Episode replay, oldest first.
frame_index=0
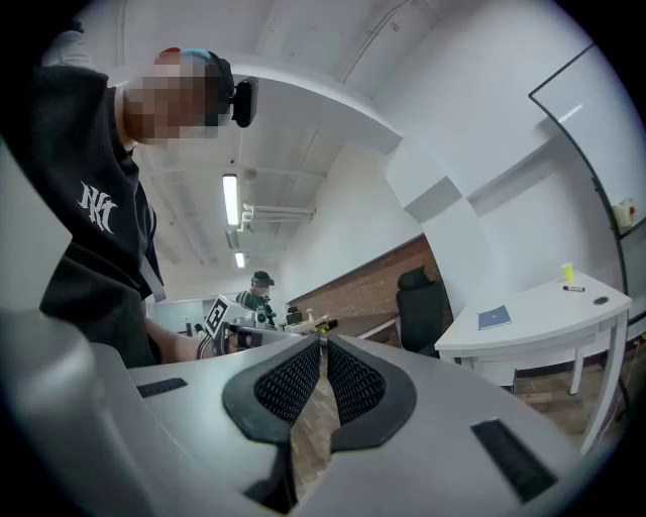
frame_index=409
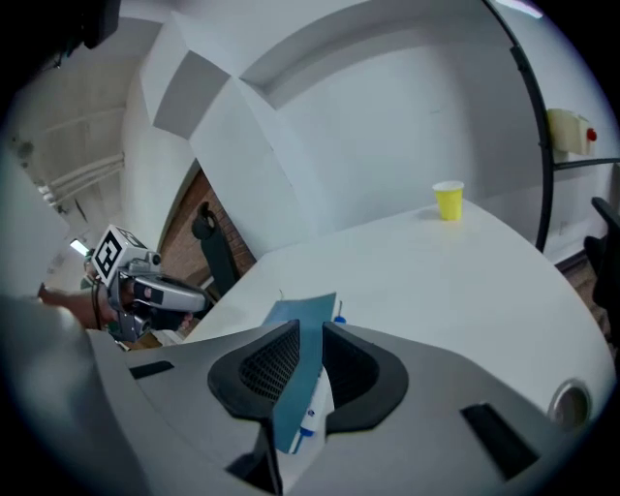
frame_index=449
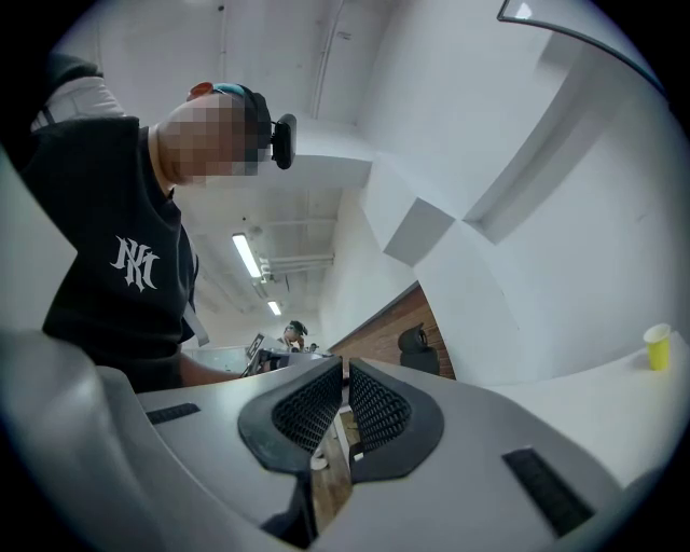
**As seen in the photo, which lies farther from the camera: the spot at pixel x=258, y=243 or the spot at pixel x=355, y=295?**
The spot at pixel x=258, y=243 is deeper.

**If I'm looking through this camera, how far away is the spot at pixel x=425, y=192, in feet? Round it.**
The camera is 2 ft from the spot at pixel x=425, y=192.

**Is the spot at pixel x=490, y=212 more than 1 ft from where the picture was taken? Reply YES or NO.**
YES

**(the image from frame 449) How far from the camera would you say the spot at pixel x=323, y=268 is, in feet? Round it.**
12 ft, roughly.

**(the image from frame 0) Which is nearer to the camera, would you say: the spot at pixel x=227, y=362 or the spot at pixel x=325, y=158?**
The nearer one is the spot at pixel x=227, y=362.

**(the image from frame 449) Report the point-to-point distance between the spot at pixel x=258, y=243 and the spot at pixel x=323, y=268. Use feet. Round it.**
About 5 ft.

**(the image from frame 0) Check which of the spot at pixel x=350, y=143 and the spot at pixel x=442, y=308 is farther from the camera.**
The spot at pixel x=350, y=143, it's more distant.

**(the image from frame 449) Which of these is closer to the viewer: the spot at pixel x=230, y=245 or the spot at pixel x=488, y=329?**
The spot at pixel x=488, y=329 is nearer the lens.

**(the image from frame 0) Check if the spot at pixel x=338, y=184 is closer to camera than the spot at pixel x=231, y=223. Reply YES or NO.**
YES

